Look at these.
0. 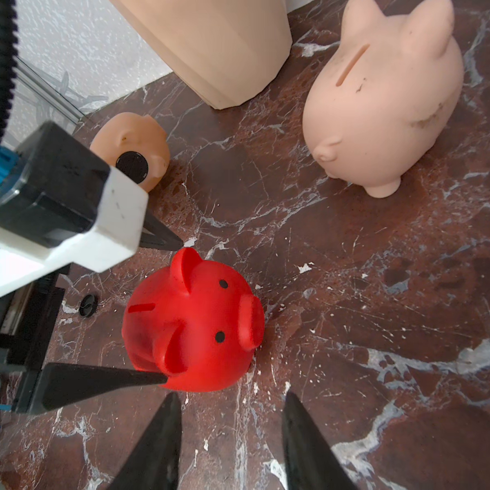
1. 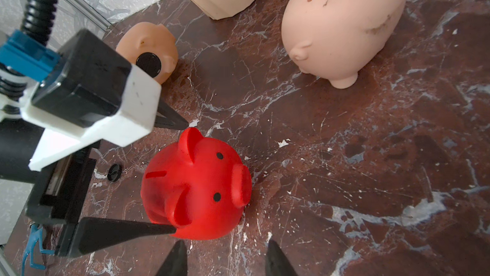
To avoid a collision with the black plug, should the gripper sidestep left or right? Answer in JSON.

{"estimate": "right"}

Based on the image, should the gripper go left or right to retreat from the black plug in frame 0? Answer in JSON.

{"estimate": "right"}

